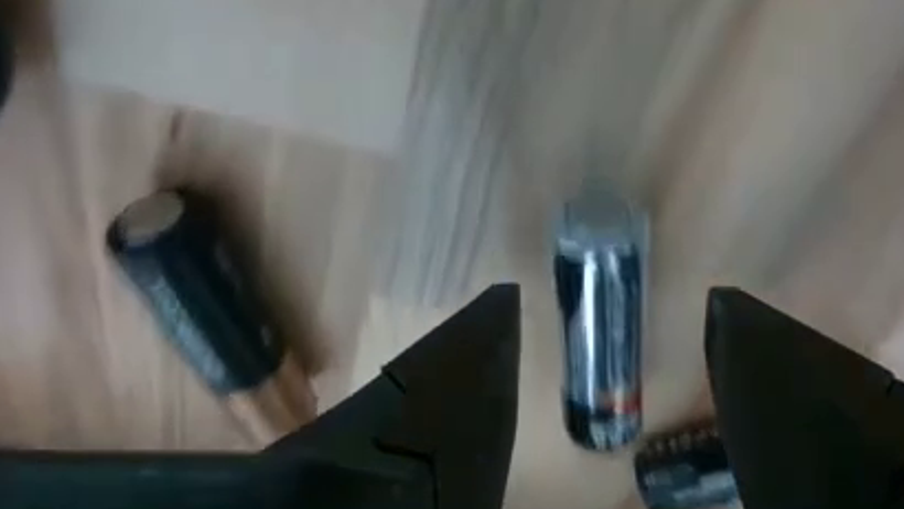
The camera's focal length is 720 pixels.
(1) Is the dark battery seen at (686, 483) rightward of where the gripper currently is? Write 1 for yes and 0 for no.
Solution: 1
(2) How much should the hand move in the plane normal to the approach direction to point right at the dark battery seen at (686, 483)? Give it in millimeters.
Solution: 16mm right; 43mm down
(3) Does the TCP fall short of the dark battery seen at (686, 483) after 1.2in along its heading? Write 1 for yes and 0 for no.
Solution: 0
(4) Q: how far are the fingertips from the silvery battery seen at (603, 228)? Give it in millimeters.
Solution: 17mm
